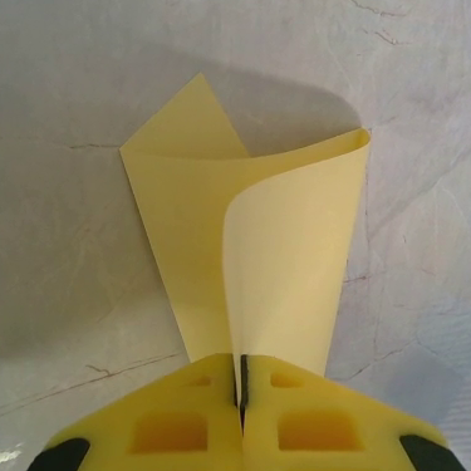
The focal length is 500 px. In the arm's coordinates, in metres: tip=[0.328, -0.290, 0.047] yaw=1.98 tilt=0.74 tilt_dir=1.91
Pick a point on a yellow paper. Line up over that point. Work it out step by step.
Yellow paper: at (249, 232)
Where the gripper would land: (157, 309)
Error right in the picture ≈ 0.024 m
Error up in the picture ≈ 0.013 m
Picture right, in the arm's axes = (cos(yaw), sin(yaw)) = (cos(1.98), sin(1.98)) = (-0.398, 0.917)
Picture up, in the arm's axes = (-sin(yaw), cos(yaw)) = (-0.917, -0.398)
Move = error right × picture right + error up × picture up = 0.024 × (-0.398, 0.917) + 0.013 × (-0.917, -0.398) = (-0.021, 0.017) m
Target = tip + move = (0.328, -0.290) + (-0.021, 0.017) = (0.307, -0.273) m
Distance to move = √((-0.021)² + 0.017²) = 0.027 m
Already lined up (within 0.02 m)? 0.027 ≥ 0.02, so no
